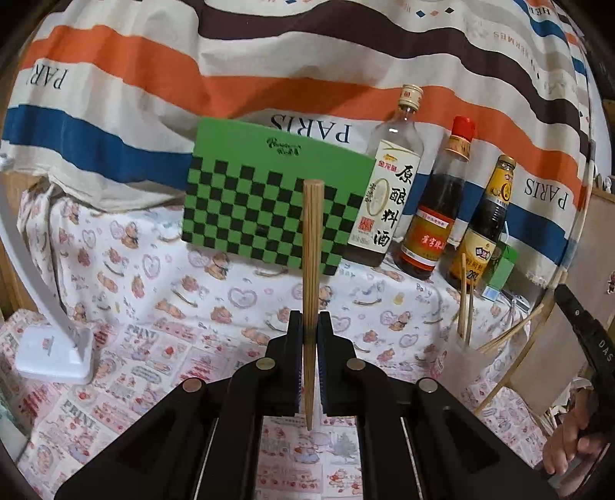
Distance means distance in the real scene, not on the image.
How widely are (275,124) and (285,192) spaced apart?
0.170m

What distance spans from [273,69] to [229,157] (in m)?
0.136

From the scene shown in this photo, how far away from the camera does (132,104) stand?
0.185 m

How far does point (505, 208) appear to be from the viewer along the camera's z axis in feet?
0.907

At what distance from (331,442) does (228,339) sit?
0.652ft

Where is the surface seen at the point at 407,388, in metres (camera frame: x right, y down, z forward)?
(0.033, 0.043, 0.064)

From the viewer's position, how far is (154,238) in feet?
0.827

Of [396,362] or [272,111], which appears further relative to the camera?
[396,362]

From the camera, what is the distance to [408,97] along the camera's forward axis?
0.233 metres

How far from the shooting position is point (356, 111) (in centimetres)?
31.3

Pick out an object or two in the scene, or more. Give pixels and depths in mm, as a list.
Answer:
- green checkered board (250,200): 219 mm
- upright chopstick (312,246): 86 mm

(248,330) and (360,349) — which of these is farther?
(360,349)

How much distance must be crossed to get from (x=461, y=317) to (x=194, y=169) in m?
0.400

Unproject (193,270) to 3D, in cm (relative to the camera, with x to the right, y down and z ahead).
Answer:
(-14.0, 1.7, 26.9)

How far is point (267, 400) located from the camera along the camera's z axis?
0.205 ft

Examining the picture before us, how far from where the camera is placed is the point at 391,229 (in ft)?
0.972

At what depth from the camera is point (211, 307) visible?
0.292 m
